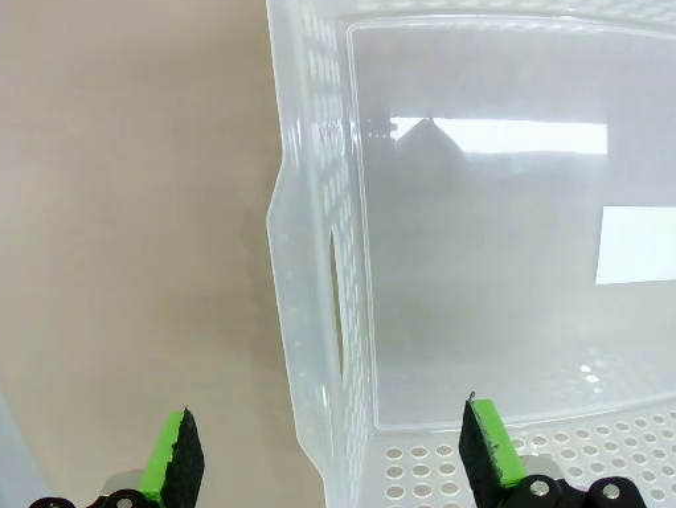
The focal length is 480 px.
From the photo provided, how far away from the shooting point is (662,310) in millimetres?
195

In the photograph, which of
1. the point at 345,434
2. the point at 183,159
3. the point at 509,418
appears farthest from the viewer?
the point at 509,418

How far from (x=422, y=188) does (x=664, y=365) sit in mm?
160

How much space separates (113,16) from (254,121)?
3.15 inches

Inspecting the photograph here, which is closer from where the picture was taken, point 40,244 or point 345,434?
point 345,434

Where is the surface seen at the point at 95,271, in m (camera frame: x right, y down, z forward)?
(-0.115, 0.008, 0.209)

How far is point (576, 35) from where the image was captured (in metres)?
0.162

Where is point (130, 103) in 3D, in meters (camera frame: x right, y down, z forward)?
(-0.087, -0.064, 0.183)

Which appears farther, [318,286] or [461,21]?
[461,21]

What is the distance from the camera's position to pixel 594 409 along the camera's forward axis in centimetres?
21.4

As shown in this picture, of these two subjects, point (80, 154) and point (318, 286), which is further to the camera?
point (80, 154)

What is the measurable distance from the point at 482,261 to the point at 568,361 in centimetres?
7.0

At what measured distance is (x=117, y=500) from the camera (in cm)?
8.8

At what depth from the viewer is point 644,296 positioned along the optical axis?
19.4 centimetres

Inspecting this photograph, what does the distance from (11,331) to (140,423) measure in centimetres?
9.3

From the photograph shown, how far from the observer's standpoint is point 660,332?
0.651 ft

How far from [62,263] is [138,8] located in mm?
126

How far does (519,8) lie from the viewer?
0.155 metres

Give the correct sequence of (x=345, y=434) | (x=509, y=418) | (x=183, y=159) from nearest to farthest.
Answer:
(x=345, y=434) → (x=183, y=159) → (x=509, y=418)

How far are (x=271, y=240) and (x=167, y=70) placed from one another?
107 mm

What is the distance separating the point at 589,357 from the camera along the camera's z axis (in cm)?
20.5

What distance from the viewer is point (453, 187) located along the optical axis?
186mm

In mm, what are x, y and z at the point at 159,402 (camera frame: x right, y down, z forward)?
(-93, 77, 230)
